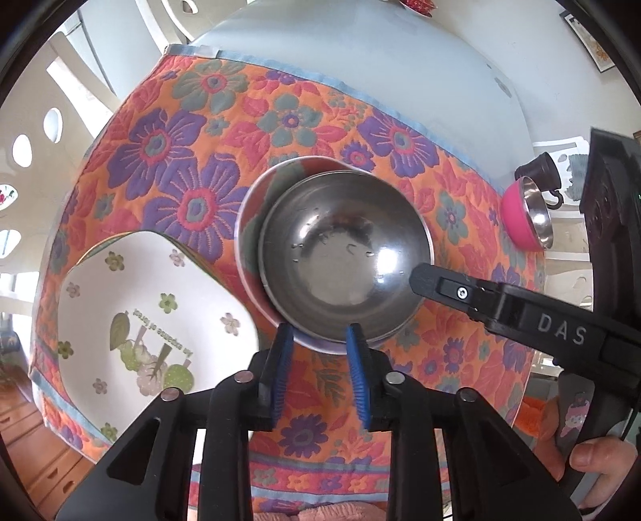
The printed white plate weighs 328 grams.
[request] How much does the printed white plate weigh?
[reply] The printed white plate weighs 328 grams.
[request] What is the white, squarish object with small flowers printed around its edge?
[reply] It is a plate.
[request] Is the steel bowl at (345,256) less than 0.37 m out from the lens? Answer yes or no.
[reply] yes
[request] Is the camera closer to point (429,193) than to point (366,320)? Answer yes or no.
[reply] no
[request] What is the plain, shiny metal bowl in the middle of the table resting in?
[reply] It is resting in a larger bowl.
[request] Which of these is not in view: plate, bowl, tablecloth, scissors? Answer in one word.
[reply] Scissors
[request] Which of these two is further from the camera: the pink bowl at (525,216), the flowered cloth at (192,168)? Use a full sentence.
[reply] Given the pink bowl at (525,216) and the flowered cloth at (192,168), the farther one from the lens is the pink bowl.
